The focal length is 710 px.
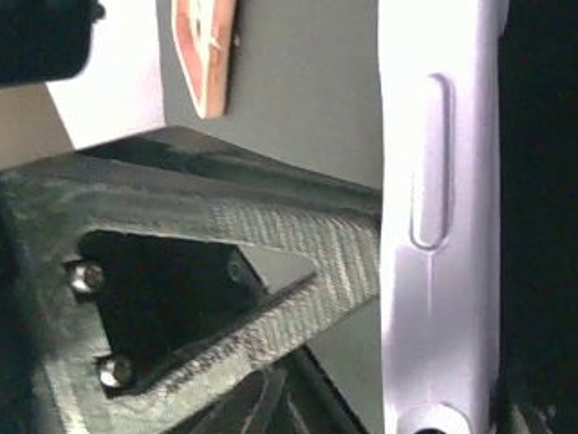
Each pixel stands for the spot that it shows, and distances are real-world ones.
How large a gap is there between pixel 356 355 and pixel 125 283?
9.9cm

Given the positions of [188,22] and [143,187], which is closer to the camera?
[143,187]

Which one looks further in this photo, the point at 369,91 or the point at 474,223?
the point at 369,91

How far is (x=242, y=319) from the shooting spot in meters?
0.151

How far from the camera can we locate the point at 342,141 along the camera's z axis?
0.718ft

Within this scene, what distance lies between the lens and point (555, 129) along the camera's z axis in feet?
0.395

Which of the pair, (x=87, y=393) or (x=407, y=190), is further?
(x=87, y=393)

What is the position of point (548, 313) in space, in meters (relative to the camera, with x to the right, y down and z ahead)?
(0.049, 0.018, 0.131)

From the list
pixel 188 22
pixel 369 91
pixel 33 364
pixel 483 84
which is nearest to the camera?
pixel 483 84

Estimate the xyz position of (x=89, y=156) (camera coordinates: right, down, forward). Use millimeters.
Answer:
(-43, -13, 159)

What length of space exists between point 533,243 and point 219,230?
6.2 centimetres

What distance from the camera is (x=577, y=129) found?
11.5cm

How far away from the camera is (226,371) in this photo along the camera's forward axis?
151 millimetres

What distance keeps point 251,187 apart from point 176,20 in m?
0.280

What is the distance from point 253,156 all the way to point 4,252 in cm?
5.7

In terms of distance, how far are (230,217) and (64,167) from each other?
0.036 m

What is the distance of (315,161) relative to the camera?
247mm

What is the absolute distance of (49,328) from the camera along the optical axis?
0.155 metres

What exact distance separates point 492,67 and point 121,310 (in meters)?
0.111

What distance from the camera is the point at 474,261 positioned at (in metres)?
0.078

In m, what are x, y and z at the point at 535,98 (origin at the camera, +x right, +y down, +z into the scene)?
(0.045, -0.022, 0.124)

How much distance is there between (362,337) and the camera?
8.97 inches

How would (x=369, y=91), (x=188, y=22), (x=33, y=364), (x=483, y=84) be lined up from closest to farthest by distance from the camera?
(x=483, y=84) < (x=33, y=364) < (x=369, y=91) < (x=188, y=22)
